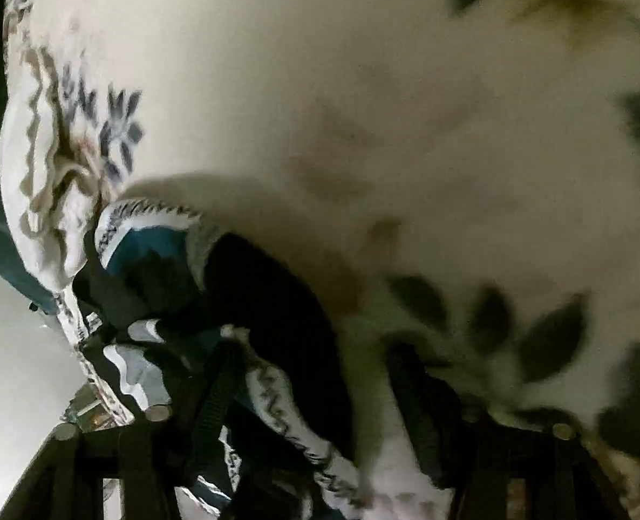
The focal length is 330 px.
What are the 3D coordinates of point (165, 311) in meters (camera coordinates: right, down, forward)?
(-0.071, 0.024, 0.141)

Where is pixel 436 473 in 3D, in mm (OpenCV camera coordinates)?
(30, 54, 67)

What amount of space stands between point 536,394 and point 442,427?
0.120ft

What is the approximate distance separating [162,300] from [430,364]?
0.117 m

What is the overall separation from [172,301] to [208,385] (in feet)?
0.190

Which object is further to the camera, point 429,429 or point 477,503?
point 429,429

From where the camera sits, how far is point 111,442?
0.068m

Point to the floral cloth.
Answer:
(423, 86)

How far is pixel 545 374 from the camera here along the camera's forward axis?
78mm

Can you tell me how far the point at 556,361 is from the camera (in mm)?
75

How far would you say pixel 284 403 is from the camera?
108 millimetres

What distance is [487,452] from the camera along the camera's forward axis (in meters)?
0.063

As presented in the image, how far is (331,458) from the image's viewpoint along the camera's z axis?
115mm

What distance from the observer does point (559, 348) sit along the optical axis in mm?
73

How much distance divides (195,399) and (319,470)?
0.216 feet

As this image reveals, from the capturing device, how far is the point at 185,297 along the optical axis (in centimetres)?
13.3

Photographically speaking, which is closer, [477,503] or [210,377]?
[477,503]
